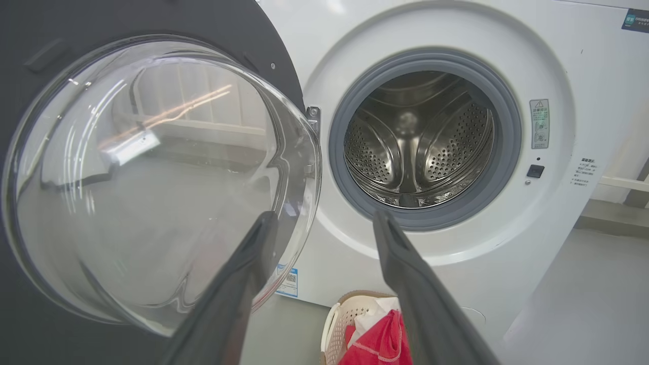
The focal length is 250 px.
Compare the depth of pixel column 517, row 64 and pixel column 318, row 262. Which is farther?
Pixel column 318, row 262
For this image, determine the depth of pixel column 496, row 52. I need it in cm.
~36 centimetres
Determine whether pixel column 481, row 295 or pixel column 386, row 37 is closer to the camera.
Pixel column 386, row 37
